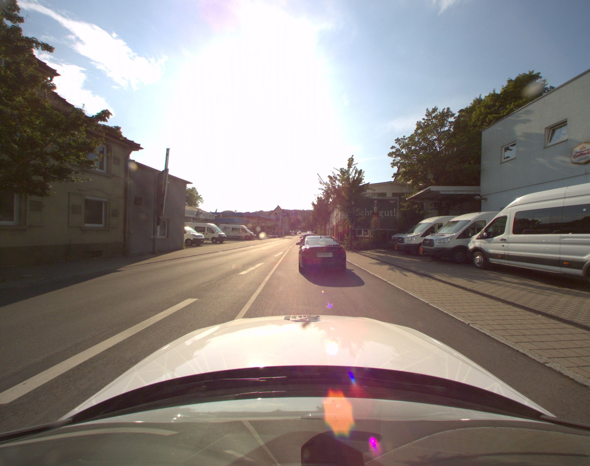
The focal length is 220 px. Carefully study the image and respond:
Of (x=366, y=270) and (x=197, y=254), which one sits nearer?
(x=366, y=270)

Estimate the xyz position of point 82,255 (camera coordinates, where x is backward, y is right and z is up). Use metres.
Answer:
(-10.81, -10.59, -1.14)

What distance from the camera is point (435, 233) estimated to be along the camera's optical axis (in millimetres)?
11181

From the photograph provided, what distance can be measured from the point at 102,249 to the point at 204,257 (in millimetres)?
5017

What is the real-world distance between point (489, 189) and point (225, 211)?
46991 mm

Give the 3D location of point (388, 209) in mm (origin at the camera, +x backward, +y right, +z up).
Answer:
(-18849, 7647, 1875)

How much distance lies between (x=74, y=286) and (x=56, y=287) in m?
0.39

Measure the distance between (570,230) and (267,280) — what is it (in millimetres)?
8224

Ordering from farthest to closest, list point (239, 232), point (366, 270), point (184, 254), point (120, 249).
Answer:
point (239, 232) → point (184, 254) → point (120, 249) → point (366, 270)

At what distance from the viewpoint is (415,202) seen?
66.3 feet

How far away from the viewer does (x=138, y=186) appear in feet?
45.4

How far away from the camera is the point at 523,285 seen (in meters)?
5.99

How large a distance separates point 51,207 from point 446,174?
77.0 ft

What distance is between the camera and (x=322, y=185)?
1840 cm

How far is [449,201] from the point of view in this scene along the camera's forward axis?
1841cm

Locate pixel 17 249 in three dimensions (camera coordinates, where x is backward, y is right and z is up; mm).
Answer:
(-8588, -10954, -697)

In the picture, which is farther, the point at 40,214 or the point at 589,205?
the point at 40,214

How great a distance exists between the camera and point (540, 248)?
6.39m

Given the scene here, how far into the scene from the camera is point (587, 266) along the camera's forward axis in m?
5.38

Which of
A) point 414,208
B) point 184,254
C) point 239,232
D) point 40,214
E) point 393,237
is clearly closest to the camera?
point 40,214

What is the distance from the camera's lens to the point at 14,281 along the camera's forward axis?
666 centimetres

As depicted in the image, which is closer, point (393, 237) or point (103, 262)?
point (103, 262)

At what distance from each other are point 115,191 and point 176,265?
6310 mm
